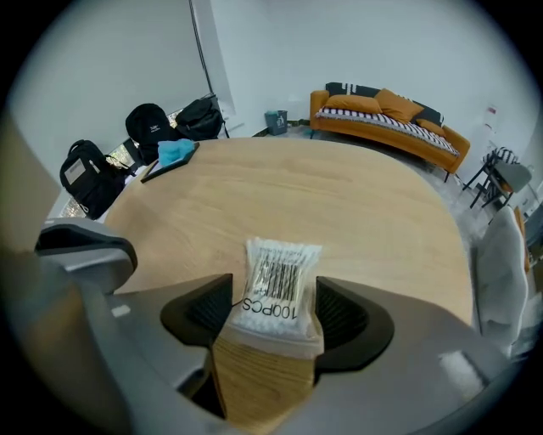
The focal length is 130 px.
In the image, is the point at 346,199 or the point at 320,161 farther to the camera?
the point at 320,161

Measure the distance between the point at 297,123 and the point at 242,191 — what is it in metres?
2.064

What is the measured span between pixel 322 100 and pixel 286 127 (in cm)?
64.6

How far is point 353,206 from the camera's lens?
0.519 feet

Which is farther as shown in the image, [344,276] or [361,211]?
[361,211]

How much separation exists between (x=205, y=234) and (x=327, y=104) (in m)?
1.503

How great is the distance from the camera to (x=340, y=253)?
0.408 ft

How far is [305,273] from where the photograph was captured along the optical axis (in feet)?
0.305

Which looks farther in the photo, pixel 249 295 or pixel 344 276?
pixel 344 276

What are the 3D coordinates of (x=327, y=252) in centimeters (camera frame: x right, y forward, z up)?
(5.8, 12.7, -4.2)

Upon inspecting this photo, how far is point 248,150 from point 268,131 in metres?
1.597

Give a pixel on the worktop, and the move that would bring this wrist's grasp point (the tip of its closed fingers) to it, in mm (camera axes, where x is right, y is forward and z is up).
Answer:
[356,204], offset (124, 53, 66)

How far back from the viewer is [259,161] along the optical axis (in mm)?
260

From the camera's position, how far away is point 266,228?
0.511 ft

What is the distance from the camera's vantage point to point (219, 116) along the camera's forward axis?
0.811 m

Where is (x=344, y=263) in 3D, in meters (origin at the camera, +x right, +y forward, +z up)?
(0.073, 0.117, -0.052)

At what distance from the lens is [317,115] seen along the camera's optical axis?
1.026m

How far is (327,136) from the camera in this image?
1.378 meters
